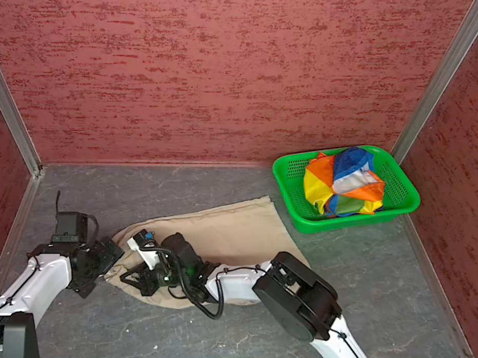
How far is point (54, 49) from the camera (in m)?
0.958
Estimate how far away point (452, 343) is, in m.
0.887
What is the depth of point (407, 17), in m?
0.896
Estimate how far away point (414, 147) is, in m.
1.166
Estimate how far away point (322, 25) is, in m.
0.907
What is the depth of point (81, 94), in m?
1.063
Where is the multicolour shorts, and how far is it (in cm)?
(346, 182), 101.5 cm
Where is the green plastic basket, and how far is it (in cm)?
(355, 187), 98.2 cm
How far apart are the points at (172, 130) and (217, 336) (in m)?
0.620
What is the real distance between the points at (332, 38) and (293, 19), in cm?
11.8
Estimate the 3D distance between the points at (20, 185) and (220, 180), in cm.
64.5
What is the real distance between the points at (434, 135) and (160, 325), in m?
0.926
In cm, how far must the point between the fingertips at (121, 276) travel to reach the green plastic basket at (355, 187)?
65.0
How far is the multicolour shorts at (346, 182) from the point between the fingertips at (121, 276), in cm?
64.9
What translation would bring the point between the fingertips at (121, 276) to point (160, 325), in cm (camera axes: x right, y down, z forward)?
10.1, 11.1, -4.2
